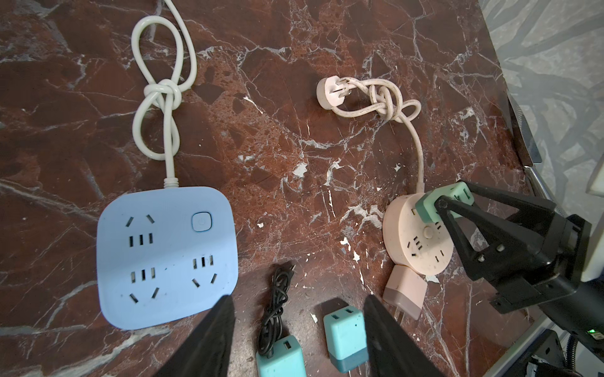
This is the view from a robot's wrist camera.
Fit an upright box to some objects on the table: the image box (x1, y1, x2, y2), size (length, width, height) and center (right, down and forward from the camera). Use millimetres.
black cable: [257, 264, 294, 358], [73, 23, 31], [-25, 108, 208] mm

